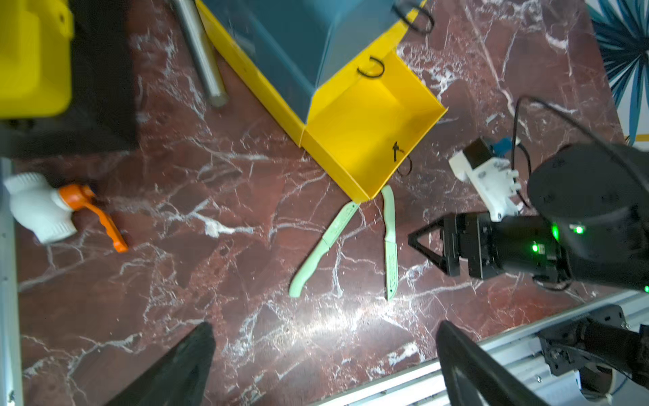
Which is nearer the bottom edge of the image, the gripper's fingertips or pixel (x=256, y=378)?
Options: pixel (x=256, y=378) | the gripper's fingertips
pixel (x=256, y=378)
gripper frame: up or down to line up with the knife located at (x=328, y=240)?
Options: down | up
down
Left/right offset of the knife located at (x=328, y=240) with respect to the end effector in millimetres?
7 millimeters to the right.
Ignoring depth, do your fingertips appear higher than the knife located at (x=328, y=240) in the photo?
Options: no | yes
no
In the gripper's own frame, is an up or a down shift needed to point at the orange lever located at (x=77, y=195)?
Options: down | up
down
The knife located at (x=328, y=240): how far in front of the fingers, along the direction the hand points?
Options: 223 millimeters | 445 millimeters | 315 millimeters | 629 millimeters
223 millimeters
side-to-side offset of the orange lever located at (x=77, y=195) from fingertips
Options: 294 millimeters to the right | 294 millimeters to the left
294 millimeters to the left
